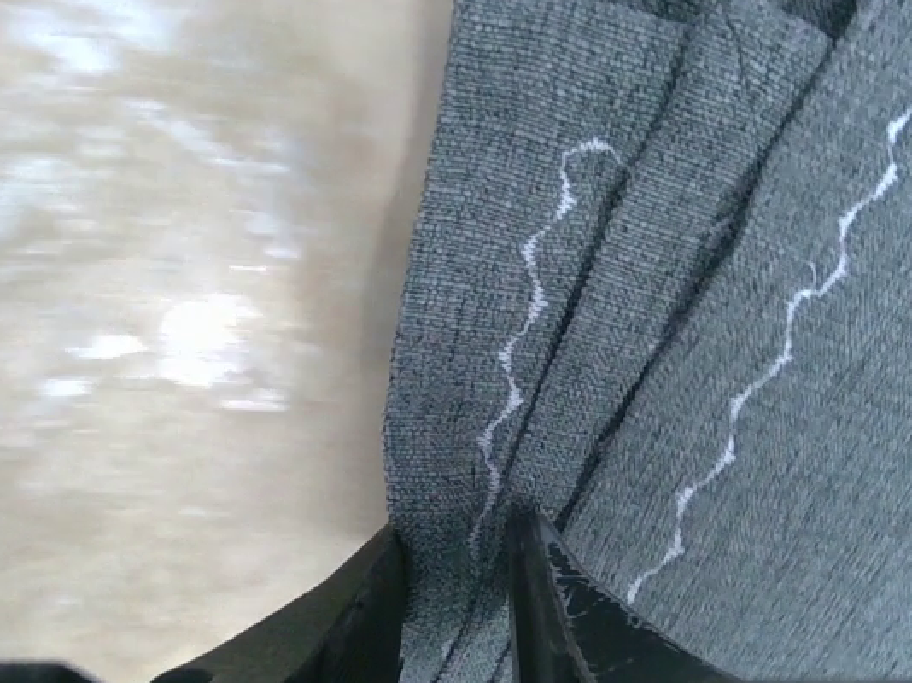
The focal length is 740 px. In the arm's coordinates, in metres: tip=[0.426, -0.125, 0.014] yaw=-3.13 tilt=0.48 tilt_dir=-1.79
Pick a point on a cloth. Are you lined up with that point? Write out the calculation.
Cloth: at (810, 332)
Spot straight below the gripper: (467, 532)
Gap right in the picture ≈ 0.065 m
Gap up in the picture ≈ 0.040 m
Picture right, in the arm's axes = (cos(yaw), sin(yaw)) = (cos(-3.13), sin(-3.13)) = (-1.000, -0.012)
Picture up, in the arm's axes = (-sin(yaw), cos(yaw)) = (0.012, -1.000)
Move = gap right * picture right + gap up * picture up = 0.065 * (-1.000, -0.012) + 0.040 * (0.012, -1.000) = (-0.065, -0.041) m
Target = tip + move = (0.426, -0.125) + (-0.065, -0.041) = (0.361, -0.166) m
Length of the move = sqrt((-0.065)^2 + (-0.041)^2) = 0.077 m
Lined up (within 0.02 m)? 0.077 >= 0.02, so no
